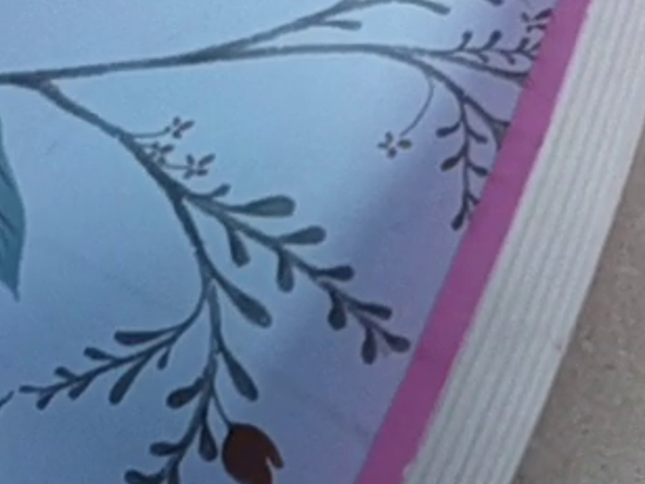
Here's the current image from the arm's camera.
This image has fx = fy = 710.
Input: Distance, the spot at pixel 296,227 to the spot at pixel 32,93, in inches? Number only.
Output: 1.8
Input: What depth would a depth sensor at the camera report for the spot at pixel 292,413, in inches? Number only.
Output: 4.0
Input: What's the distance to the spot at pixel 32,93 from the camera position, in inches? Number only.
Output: 4.1
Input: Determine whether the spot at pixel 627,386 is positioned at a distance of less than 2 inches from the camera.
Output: No
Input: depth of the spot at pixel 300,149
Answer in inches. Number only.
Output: 4.3
